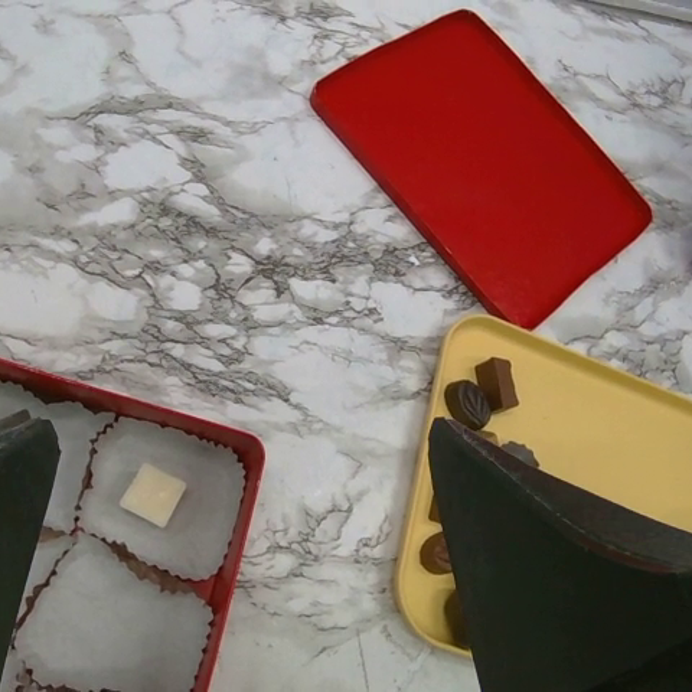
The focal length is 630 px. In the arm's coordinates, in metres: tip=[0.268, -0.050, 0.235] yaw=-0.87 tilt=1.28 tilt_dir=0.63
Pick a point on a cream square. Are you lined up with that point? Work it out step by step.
Cream square: pixel (156, 489)
Going straight down, the gripper lands at: (161, 534)
Gap right in the image ≈ -0.005 m
Gap up in the image ≈ 0.022 m
Image right, in the arm's axes = (cos(yaw), sin(yaw)) = (cos(-0.87), sin(-0.87)) = (0.645, -0.764)
Image up, in the arm's axes = (-sin(yaw), cos(yaw)) = (0.764, 0.645)
Move = gap right × image right + gap up × image up = -0.005 × (0.645, -0.764) + 0.022 × (0.764, 0.645) = (0.014, 0.018) m
Goal = tip + move = (0.268, -0.050) + (0.014, 0.018) = (0.282, -0.032) m
Distance to move = √(0.014² + 0.018²) = 0.023 m
Lined up (within 0.02 m)? 0.023 ≥ 0.02, so no
